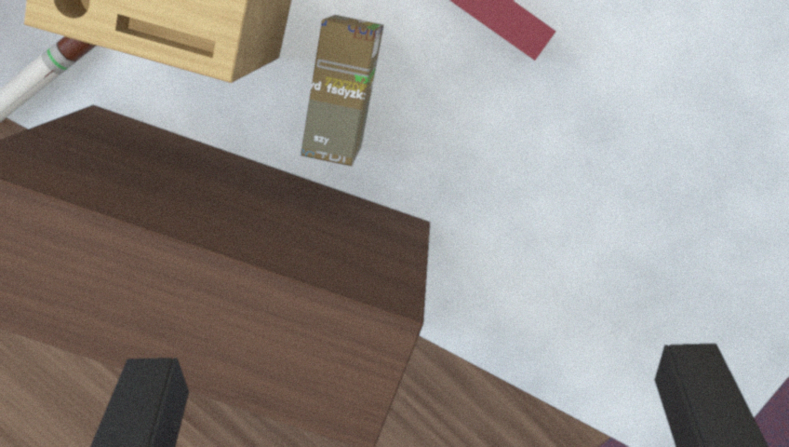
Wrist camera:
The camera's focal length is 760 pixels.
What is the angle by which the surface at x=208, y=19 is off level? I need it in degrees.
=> 0
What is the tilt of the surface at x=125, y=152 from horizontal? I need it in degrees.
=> 90
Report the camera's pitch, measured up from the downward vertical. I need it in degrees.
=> 19
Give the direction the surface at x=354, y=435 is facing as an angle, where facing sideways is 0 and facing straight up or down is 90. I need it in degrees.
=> 90
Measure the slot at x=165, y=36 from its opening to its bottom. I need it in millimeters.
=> 11
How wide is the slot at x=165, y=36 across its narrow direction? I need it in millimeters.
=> 6
